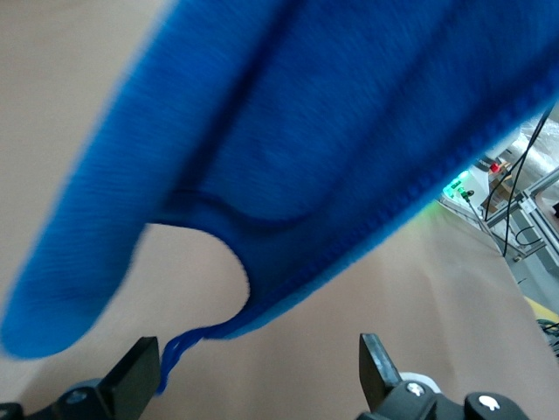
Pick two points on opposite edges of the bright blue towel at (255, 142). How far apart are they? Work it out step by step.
Real size: about 11.2 cm
Edges: (161, 26), (351, 261)
Size in pixels = sqrt((351 - 161)^2 + (261 - 26)^2) = 302 px
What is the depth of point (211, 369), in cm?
30.2
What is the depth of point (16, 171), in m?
0.328
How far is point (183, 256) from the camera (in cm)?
36.6
